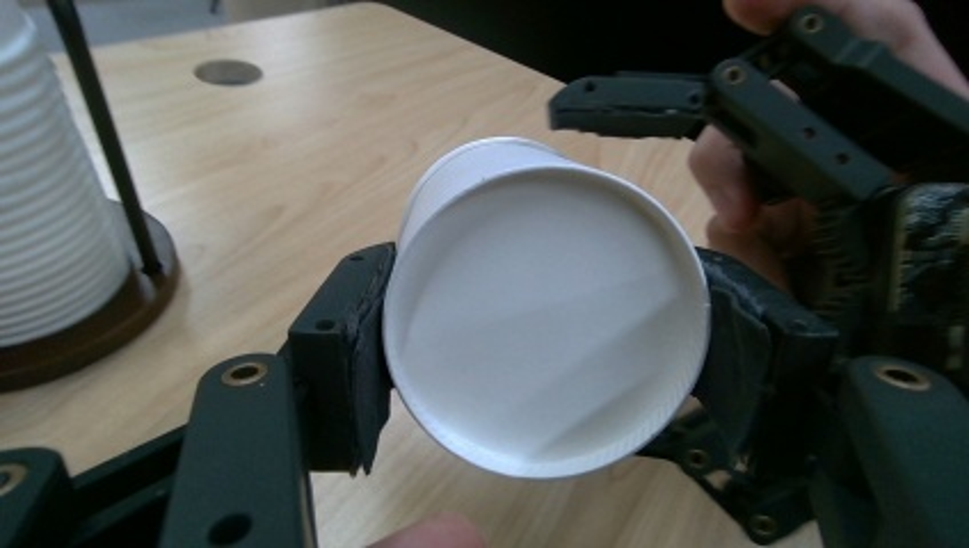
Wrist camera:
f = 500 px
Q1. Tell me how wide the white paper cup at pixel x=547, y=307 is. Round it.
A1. 0.06 m

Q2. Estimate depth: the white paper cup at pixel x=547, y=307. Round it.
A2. 0.09 m

